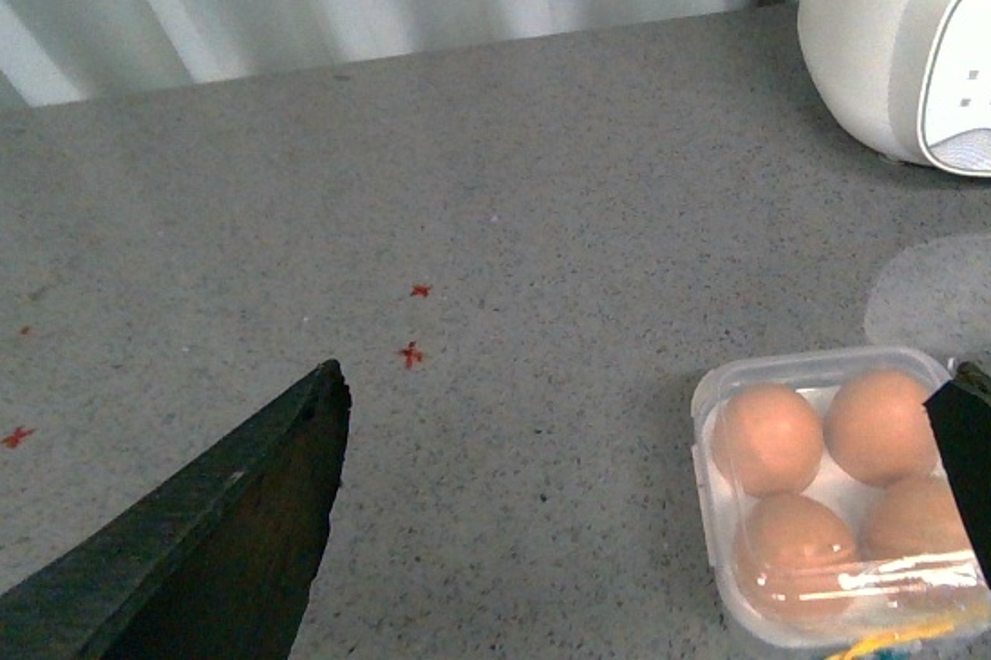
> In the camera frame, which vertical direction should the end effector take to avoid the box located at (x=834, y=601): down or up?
up
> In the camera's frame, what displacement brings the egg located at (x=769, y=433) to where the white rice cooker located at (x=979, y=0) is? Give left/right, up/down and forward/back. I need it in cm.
12.1 cm right, 18.4 cm up, 7.9 cm forward
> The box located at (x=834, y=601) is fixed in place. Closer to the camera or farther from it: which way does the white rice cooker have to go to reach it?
closer
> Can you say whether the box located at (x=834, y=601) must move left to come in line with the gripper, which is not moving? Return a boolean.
true
